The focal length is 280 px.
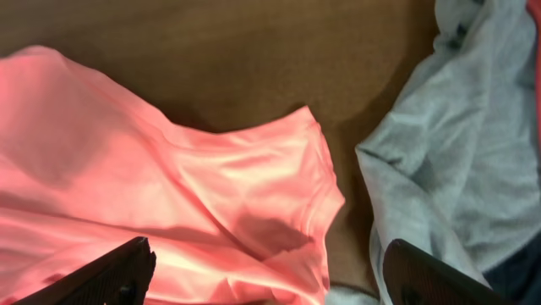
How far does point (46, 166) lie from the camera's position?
29.3cm

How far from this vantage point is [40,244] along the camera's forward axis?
27.6 centimetres

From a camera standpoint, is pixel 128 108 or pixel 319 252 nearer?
pixel 319 252

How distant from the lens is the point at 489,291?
0.197ft

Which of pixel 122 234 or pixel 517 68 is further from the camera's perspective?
pixel 122 234

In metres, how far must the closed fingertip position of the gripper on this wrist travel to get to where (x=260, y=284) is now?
0.145

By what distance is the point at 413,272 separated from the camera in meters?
0.078

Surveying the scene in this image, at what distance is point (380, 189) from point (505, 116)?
11.0 cm

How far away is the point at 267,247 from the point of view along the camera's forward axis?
9.37 inches

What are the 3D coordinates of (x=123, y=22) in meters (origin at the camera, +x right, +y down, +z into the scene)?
(-0.152, -0.136, 0.287)

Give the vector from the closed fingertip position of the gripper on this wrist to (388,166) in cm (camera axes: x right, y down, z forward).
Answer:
(8.5, -2.4, 9.7)

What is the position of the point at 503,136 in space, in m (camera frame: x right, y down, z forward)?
(0.174, -0.011, 0.201)

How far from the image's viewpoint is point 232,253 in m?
0.241

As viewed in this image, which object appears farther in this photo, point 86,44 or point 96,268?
point 86,44

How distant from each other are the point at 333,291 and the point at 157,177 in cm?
18.8

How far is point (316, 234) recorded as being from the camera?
0.231m

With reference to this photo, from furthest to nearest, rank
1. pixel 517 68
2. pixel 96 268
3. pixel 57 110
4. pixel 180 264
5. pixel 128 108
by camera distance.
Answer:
1. pixel 57 110
2. pixel 128 108
3. pixel 180 264
4. pixel 517 68
5. pixel 96 268

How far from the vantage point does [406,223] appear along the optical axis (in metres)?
0.179

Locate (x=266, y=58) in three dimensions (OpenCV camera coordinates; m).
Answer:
(-0.001, -0.086, 0.252)

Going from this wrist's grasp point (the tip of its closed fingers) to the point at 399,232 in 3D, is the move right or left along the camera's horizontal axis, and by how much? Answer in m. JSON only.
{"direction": "right", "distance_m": 0.087}

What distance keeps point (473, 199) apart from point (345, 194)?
3.64 inches

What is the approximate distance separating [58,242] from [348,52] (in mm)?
335

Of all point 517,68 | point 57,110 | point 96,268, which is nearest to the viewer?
point 96,268

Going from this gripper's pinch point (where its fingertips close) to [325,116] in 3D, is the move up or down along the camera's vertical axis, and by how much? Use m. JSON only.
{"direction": "up", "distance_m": 0.065}

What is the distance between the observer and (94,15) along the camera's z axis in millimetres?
295

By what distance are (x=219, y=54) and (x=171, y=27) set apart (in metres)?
0.062

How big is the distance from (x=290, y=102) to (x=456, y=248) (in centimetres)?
16.1
